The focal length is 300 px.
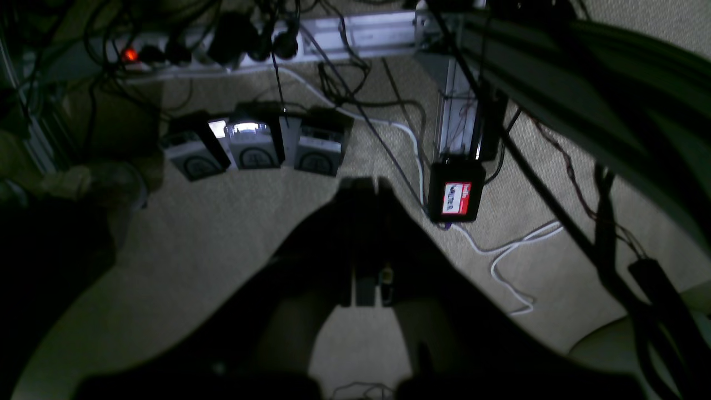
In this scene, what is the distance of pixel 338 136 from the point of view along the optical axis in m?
0.58

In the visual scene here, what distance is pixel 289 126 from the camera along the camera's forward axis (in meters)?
0.58

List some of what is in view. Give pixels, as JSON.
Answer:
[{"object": "power strip", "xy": [163, 68]}, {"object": "red label", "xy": [456, 196]}]

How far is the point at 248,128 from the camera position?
0.56 metres
